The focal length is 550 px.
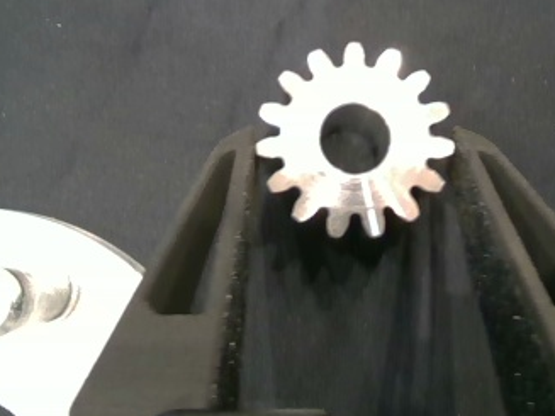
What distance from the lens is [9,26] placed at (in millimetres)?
146

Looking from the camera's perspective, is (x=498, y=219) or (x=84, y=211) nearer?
(x=498, y=219)

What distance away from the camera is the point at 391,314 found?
0.137 metres

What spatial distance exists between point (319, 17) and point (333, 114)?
0.122 feet

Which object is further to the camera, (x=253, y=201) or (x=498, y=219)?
(x=253, y=201)

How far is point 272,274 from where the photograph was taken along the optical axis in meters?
0.139

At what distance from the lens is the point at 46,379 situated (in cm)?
13.4

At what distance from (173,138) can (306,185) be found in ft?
0.149

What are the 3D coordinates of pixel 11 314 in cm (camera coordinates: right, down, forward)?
(-5.8, 2.3, 12.4)

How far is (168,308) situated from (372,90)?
2.43 inches

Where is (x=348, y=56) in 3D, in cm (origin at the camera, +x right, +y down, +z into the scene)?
(1.5, -3.2, 11.5)

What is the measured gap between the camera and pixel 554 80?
136 mm

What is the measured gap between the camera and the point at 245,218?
9.5 cm

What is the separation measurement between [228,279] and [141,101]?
0.077m

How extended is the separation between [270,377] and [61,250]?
59mm

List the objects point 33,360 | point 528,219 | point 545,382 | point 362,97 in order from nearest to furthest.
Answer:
point 545,382 → point 528,219 → point 362,97 → point 33,360

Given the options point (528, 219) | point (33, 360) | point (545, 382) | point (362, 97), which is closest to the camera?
point (545, 382)

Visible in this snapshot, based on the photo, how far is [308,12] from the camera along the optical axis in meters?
0.141

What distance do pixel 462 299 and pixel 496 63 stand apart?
0.061 metres

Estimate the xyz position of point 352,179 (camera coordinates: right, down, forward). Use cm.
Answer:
(1.5, -0.6, 11.2)

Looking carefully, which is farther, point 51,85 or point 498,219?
point 51,85

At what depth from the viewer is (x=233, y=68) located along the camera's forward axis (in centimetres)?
14.2

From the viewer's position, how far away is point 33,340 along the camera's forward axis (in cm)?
13.4
